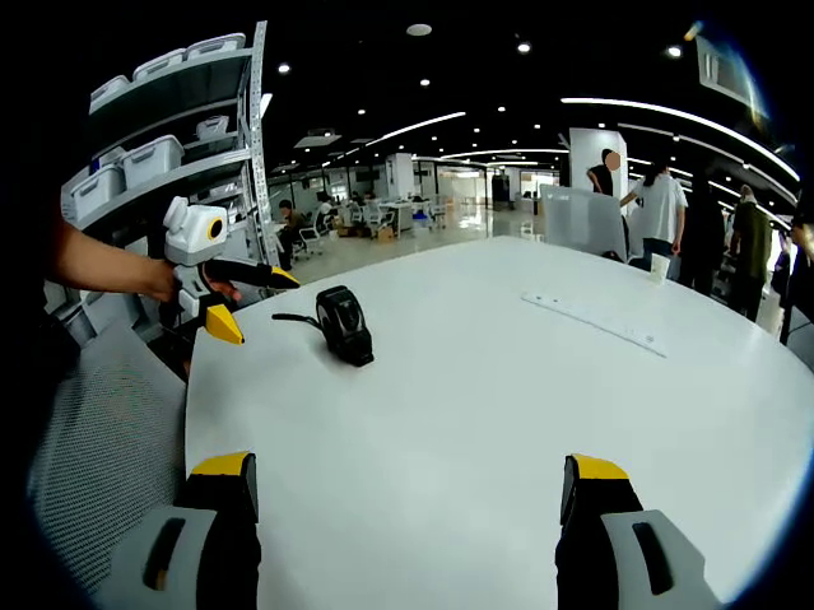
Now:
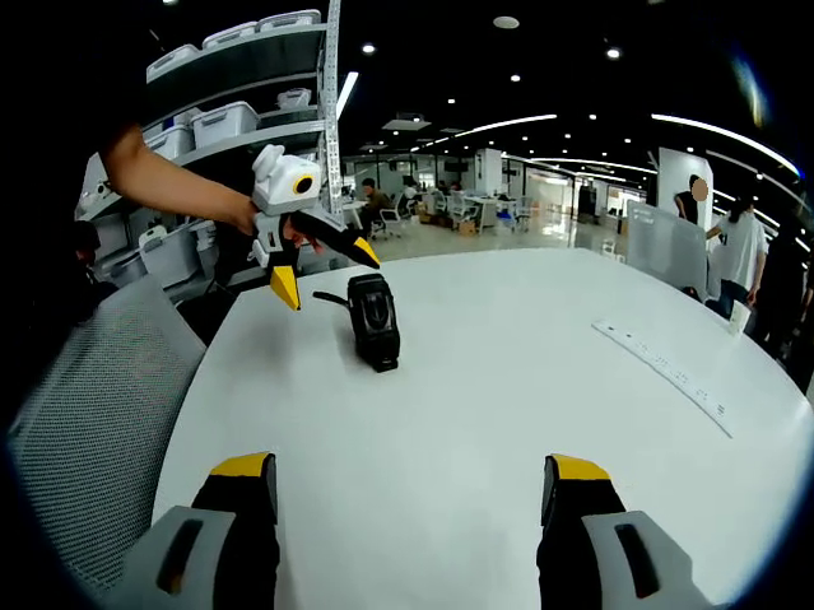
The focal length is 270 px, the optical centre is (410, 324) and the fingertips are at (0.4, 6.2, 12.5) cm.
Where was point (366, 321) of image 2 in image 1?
[341, 325]
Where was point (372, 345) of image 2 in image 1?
[349, 345]
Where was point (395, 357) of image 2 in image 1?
[370, 352]
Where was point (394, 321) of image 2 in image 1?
[363, 322]
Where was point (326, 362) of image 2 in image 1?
[308, 368]
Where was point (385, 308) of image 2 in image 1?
[356, 312]
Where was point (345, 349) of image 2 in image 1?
[322, 355]
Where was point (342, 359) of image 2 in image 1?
[322, 363]
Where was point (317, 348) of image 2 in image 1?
[295, 359]
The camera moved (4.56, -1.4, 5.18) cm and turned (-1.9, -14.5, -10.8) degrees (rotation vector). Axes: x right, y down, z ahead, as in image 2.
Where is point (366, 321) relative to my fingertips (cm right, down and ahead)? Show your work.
Same point in image 1: (341, 325)
Lens distortion: small
With the camera's turn undone = (341, 325) rotated by (1.9, 14.5, 10.8) degrees = (412, 310)
Disparity in x = 412 - 366 = 46 px
Pixels from centre = 412 - 410 = 2 px
Depth = (focal length * move right - pixels from centre * move ahead) / disparity = (270 * 4.56 - 2 * 5.18) / 46 = (1231.2 - 10.36) / 46 = 1220.84 / 46 = 26.5 cm
Right of the camera = (x - centre x) * depth / focal length = (366 - 410) * 26.5 / 270 = -4.3 cm
Down from the camera = (y - centre y) * depth / focal length = (321 - 324) * 26.5 / 270 = -0.3 cm
Offset = (right, down, depth) - fingertips = (-4.3, -0.3, 26.5) - (0.4, 6.2, 12.5) = (-4.7, -6.5, 14.0) cm
Would the fingertips close on that exact spot? no
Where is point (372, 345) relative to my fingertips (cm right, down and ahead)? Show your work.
Same point in image 1: (349, 345)
Lens distortion: small
With the camera's turn undone = (349, 345) rotated by (1.9, 14.5, 10.8) degrees = (416, 330)
Disparity in x = 416 - 372 = 44 px
Pixels from centre = 416 - 410 = 6 px
Depth = (focal length * move right - pixels from centre * move ahead) / disparity = (270 * 4.56 - 6 * 5.18) / 44 = (1231.2 - 31.08) / 44 = 1200.12 / 44 = 27.3 cm
Right of the camera = (x - centre x) * depth / focal length = (372 - 410) * 27.3 / 270 = -3.8 cm
Down from the camera = (y - centre y) * depth / focal length = (345 - 324) * 27.3 / 270 = 2.1 cm
Offset = (right, down, depth) - fingertips = (-3.8, 2.1, 27.3) - (0.4, 6.2, 12.5) = (-4.2, -4.1, 14.8) cm
Would the fingertips close on that exact spot? no
